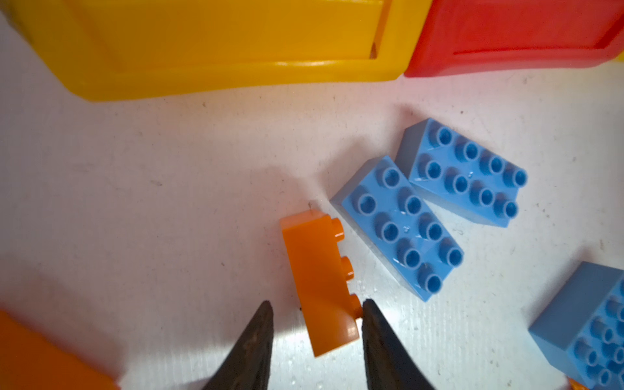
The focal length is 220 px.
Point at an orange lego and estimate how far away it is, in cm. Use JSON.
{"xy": [313, 233], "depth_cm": 9.0}
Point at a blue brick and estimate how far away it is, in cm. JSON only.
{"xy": [460, 176], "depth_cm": 10.6}
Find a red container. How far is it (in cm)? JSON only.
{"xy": [477, 35], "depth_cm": 8.9}
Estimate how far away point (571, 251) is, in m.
0.15
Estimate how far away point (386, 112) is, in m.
0.12
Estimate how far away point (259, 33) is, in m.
0.07
